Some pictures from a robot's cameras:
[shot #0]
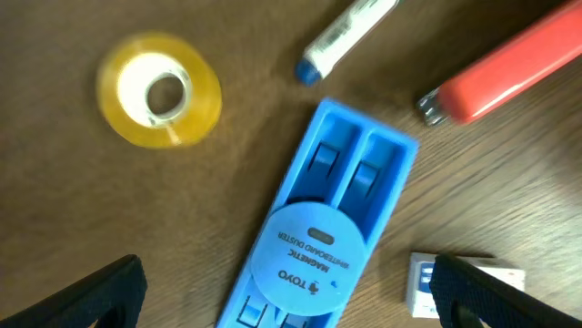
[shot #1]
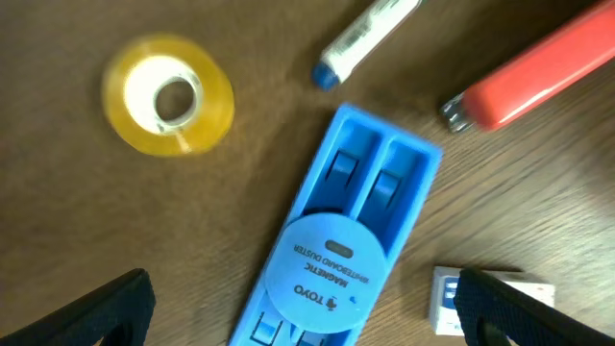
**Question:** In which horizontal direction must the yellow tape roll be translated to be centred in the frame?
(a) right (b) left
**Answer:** a

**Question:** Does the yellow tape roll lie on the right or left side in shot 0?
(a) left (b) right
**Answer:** a

